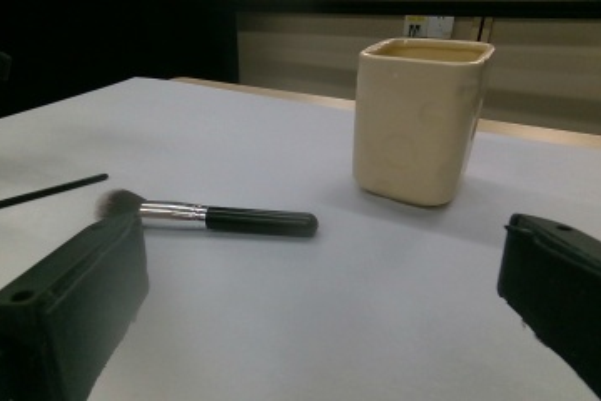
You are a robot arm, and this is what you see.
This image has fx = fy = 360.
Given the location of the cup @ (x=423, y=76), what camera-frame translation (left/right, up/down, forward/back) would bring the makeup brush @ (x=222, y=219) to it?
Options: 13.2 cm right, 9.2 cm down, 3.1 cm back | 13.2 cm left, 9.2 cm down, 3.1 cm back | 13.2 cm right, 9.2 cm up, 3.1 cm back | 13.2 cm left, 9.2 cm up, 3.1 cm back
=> 13.2 cm right, 9.2 cm up, 3.1 cm back
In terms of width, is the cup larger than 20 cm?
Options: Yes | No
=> No
